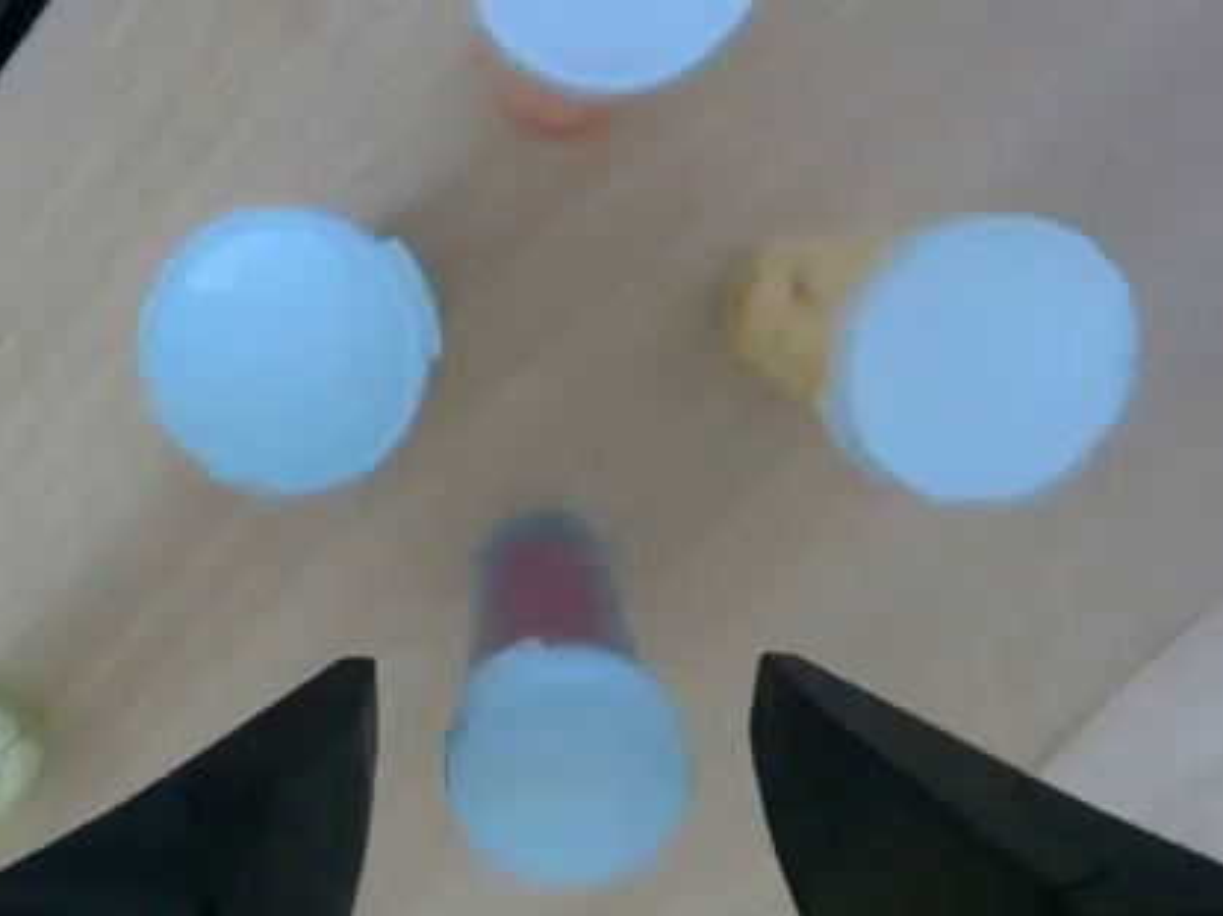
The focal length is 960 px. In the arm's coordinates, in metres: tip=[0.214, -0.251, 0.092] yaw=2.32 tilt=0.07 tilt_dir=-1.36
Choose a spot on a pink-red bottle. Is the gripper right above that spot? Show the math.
Pink-red bottle: pixel (558, 740)
Spot straight below the gripper: (569, 696)
Gap right in the image: about -0.002 m
Gap up in the image: about 0.001 m
Image right, in the arm's axes = (cos(yaw), sin(yaw)) = (cos(2.32), sin(2.32)) = (-0.681, 0.732)
Image up, in the arm's axes = (-sin(yaw), cos(yaw)) = (-0.732, -0.681)
Move = gap right * image right + gap up * image up = -0.002 * (-0.681, 0.732) + 0.001 * (-0.732, -0.681) = (0.001, -0.002) m
Target = tip + move = (0.214, -0.251) + (0.001, -0.002) = (0.215, -0.253) m
Distance to move = sqrt(0.001^2 + (-0.002)^2) = 0.002 m
Lined up (within 0.02 m)? 0.002 < 0.02, so yes
